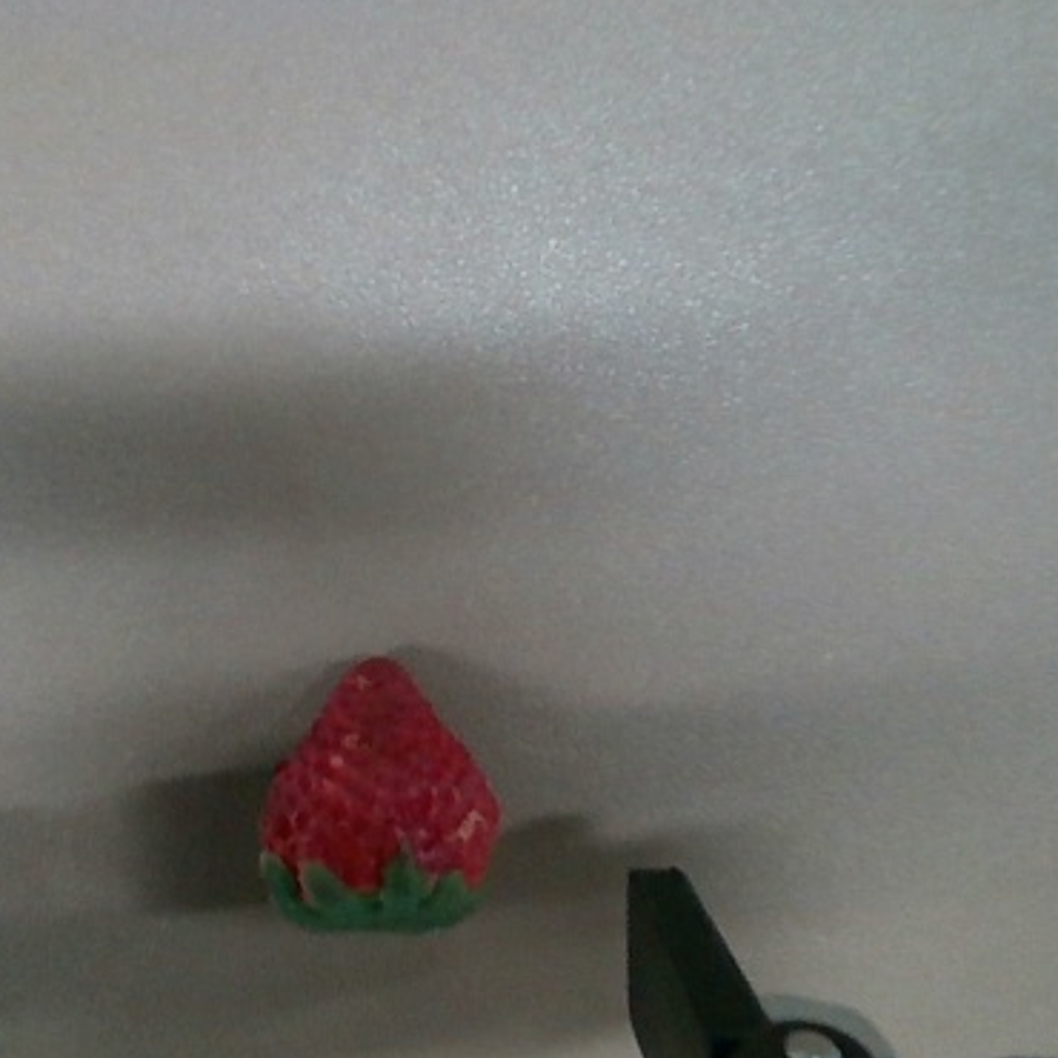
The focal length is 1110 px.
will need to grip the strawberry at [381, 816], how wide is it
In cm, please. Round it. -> about 3 centimetres
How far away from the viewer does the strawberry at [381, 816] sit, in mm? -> about 141 millimetres
